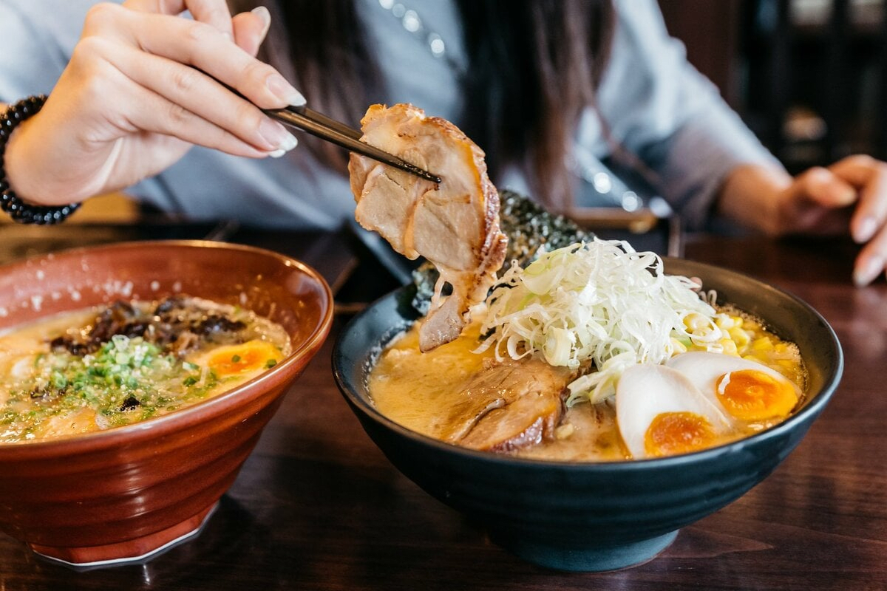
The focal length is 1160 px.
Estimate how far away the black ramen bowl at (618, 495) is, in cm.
44.7
